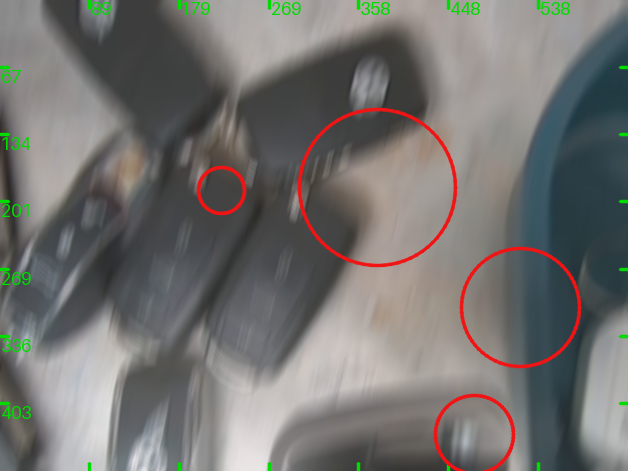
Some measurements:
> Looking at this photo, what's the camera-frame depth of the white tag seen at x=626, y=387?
The white tag seen at x=626, y=387 sits about 152 millimetres away.
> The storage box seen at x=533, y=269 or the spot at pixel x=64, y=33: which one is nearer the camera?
The storage box seen at x=533, y=269 is in front.
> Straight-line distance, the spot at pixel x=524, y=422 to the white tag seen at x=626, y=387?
Close to 66 millimetres.
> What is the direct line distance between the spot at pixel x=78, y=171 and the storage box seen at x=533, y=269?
Around 175 millimetres, point to point.
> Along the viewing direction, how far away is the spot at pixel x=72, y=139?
208 millimetres, roughly.
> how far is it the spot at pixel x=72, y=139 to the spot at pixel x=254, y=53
approx 78 millimetres
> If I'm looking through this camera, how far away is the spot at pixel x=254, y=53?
That's 198 millimetres.
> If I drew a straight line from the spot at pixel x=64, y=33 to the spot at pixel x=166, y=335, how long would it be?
Around 104 millimetres, point to point.
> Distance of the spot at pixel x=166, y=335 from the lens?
Its depth is about 181 millimetres.
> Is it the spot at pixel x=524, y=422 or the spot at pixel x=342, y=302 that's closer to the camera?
The spot at pixel x=524, y=422 is closer to the camera.
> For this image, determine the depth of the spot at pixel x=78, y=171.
The spot at pixel x=78, y=171 sits about 207 millimetres away.
